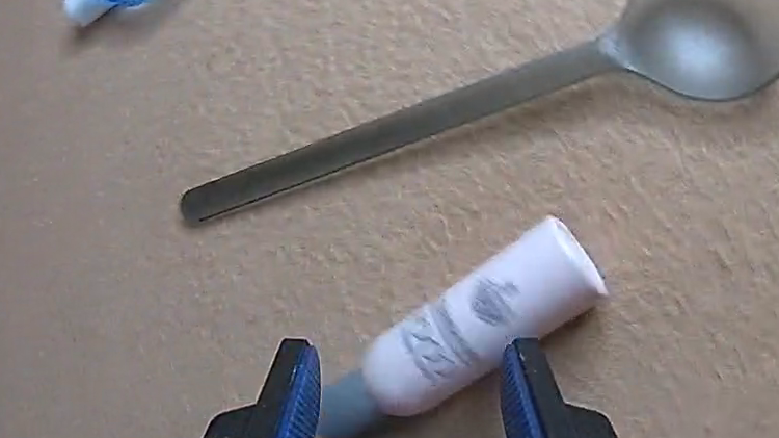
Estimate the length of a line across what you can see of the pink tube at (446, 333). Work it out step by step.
Real span ≈ 1.9 cm
Edge pixels: (425, 304), (479, 380)
Apparent span = √((479 − 425)² + (380 − 304)²) = 93 px
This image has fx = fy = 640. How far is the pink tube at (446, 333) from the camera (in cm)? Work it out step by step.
Distance = focal length × real span / apparent span = 640 × 1.9 / 93 = 13.1 cm
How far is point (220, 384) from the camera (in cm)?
16.8
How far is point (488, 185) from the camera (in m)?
0.147
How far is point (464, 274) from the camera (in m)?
0.147
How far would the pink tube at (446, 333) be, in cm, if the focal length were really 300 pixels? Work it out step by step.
Distance = focal length × real span / apparent span = 300 × 1.9 / 93 = 6.1 cm
